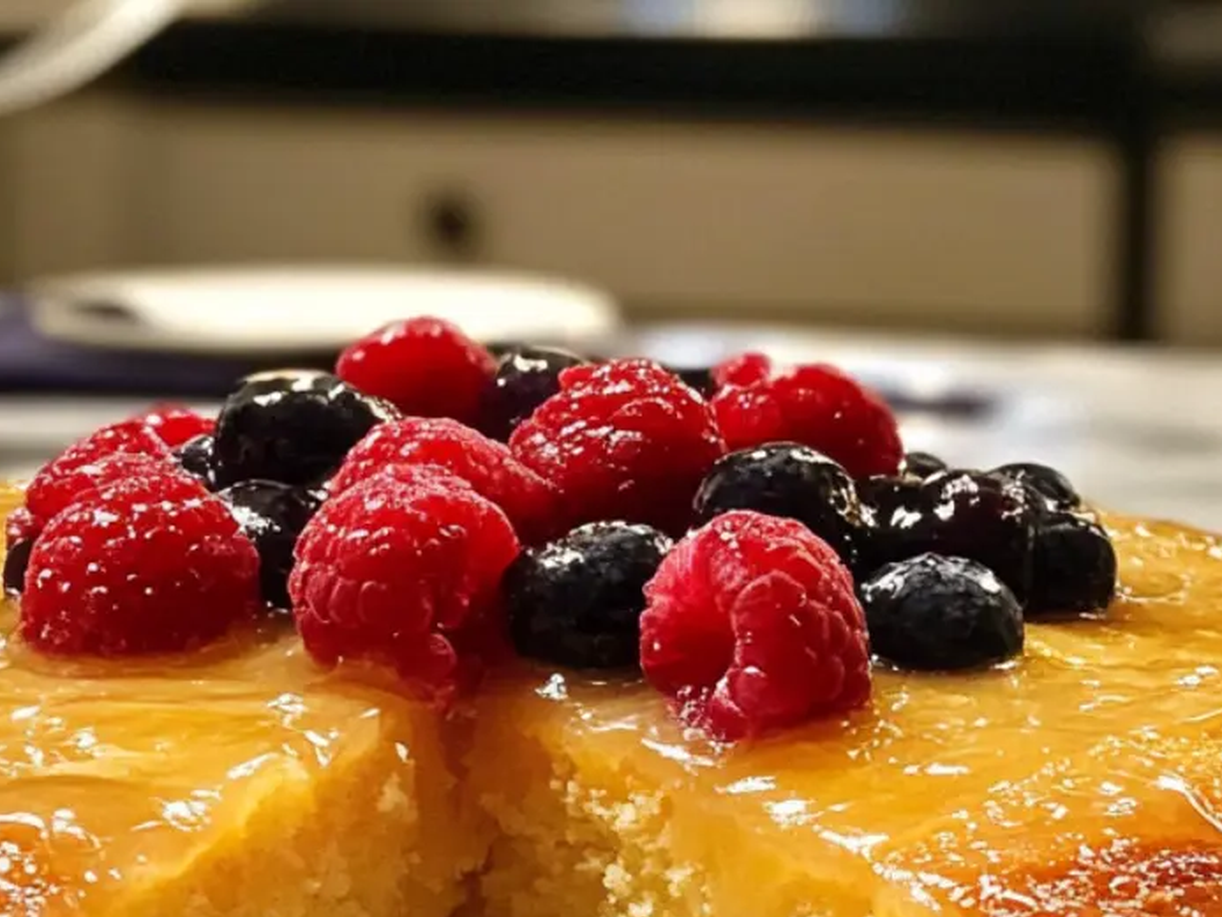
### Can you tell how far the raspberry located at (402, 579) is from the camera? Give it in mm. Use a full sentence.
The scene depth at the raspberry located at (402, 579) is 372 mm.

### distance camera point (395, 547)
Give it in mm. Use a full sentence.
The scene depth at point (395, 547) is 373 mm.

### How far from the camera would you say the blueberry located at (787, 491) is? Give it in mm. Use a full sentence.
From where the picture was taken, the blueberry located at (787, 491) is about 386 mm away.

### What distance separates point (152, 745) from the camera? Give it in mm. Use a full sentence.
The camera sees point (152, 745) at a depth of 357 mm.

